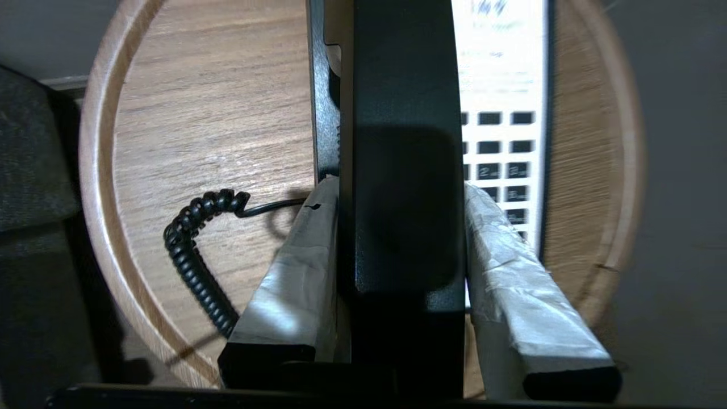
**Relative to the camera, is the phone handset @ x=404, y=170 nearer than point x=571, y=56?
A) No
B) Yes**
B

